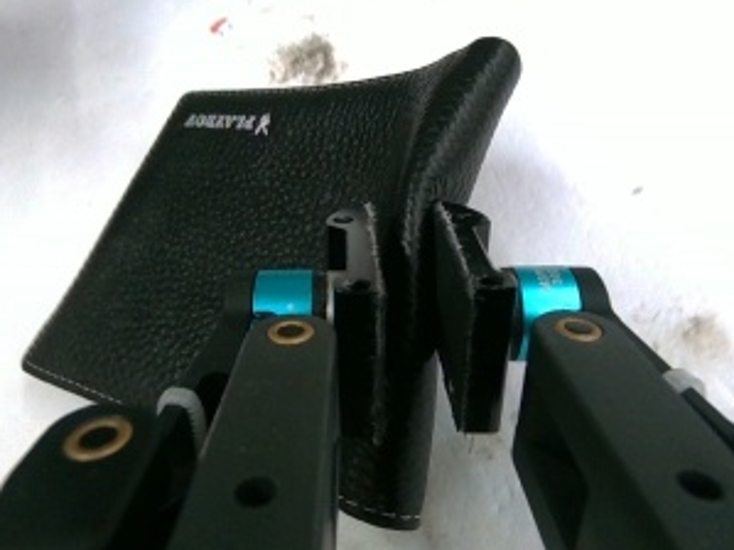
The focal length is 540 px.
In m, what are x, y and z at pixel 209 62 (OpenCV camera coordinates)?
(-0.060, -0.081, 0.203)

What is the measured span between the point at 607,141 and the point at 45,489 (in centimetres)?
14.3

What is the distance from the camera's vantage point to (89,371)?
127 millimetres

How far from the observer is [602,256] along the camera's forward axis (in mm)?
126

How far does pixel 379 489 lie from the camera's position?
92 mm

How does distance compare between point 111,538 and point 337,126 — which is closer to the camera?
point 111,538

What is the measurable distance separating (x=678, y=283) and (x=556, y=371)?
2.74 inches

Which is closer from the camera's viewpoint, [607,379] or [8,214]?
[607,379]

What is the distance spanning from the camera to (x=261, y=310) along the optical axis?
0.084 m

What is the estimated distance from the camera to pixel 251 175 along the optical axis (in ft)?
0.461

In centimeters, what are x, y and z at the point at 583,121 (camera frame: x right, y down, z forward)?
(5.9, -4.2, 14.7)

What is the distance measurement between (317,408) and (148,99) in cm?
18.0

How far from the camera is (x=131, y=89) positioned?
0.206 metres

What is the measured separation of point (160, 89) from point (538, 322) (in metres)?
0.180

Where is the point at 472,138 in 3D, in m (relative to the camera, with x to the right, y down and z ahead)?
(0.022, -0.029, 0.113)

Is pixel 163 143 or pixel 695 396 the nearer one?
pixel 695 396

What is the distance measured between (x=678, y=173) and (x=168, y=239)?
0.131 m

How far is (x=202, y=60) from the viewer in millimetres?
204

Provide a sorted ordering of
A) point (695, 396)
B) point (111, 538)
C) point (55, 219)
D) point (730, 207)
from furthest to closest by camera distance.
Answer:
point (55, 219)
point (730, 207)
point (695, 396)
point (111, 538)

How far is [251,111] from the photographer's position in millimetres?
155

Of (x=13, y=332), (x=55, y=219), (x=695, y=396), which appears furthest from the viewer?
(x=55, y=219)

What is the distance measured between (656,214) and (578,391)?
0.084 metres

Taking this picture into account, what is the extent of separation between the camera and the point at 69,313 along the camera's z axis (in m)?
0.140
